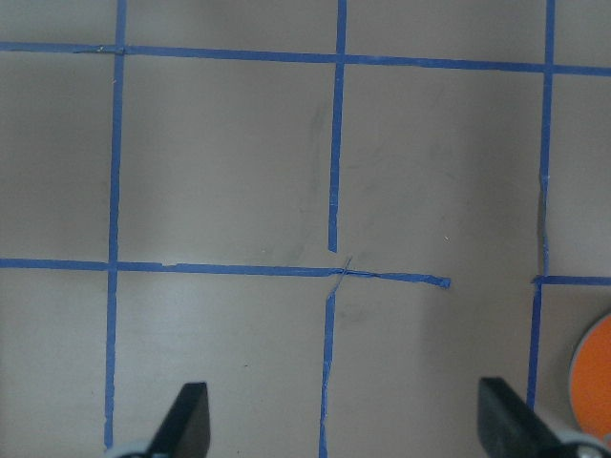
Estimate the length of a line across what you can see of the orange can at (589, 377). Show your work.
Real size ~ 11.5 cm
Endpoints: (589, 329), (589, 433)
Size in pixels = 433 - 329 = 104 px
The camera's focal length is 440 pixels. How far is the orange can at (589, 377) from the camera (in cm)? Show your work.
Depth = focal length * real size / size in pixels = 440 * 11.5 / 104 = 48.7 cm
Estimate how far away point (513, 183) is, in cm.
50.2
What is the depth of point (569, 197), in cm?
50.4
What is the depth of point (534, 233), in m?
0.505
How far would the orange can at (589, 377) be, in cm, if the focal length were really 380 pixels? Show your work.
Depth = focal length * real size / size in pixels = 380 * 11.5 / 104 = 42.0 cm
